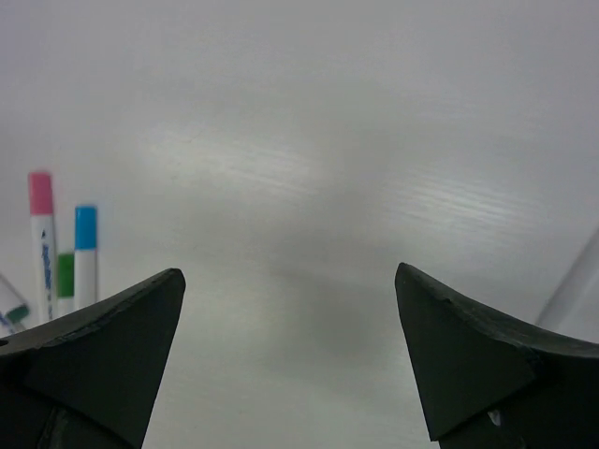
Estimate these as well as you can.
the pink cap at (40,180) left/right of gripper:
left
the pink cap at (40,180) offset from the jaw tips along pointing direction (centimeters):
10.9
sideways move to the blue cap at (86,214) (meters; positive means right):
-0.142
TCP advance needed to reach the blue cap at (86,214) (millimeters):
88
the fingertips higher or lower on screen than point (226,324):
higher
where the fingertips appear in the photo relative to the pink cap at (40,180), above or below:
below
